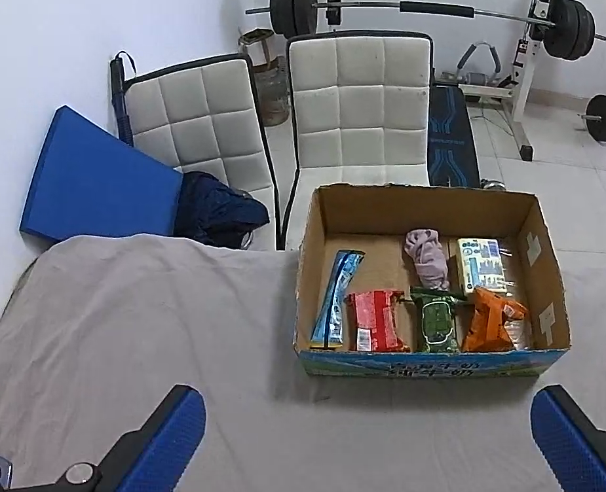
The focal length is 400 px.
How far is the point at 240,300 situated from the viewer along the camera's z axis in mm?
599

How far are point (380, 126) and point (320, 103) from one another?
0.19 meters

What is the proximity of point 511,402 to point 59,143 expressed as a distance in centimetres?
94.4

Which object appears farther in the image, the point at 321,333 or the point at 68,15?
the point at 68,15

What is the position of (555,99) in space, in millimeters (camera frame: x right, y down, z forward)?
(1526, -950, 2025)

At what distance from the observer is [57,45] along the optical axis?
0.69 meters

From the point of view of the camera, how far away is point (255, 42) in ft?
5.80

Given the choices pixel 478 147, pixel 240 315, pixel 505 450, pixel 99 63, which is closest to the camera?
pixel 505 450

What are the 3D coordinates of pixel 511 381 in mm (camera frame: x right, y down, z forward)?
(281, 186, 473)

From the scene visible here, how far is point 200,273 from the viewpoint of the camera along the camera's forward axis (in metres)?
0.64

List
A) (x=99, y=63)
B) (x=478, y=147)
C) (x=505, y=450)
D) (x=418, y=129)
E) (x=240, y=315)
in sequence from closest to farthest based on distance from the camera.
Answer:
(x=505, y=450) → (x=240, y=315) → (x=99, y=63) → (x=418, y=129) → (x=478, y=147)

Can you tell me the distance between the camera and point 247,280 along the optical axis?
620 millimetres

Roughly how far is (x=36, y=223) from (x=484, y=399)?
836mm

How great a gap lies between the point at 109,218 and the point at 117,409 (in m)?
0.48

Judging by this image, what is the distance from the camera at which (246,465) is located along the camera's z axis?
452mm

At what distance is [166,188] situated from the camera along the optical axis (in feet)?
3.33

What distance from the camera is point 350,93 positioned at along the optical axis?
3.489 feet

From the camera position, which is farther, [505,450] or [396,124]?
[396,124]

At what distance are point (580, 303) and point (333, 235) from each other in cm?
42.4

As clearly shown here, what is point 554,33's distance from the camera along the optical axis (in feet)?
4.58

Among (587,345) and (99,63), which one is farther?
(99,63)

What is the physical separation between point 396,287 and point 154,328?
37.3 centimetres

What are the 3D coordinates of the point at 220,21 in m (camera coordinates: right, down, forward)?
(-0.395, -0.979, 1.547)
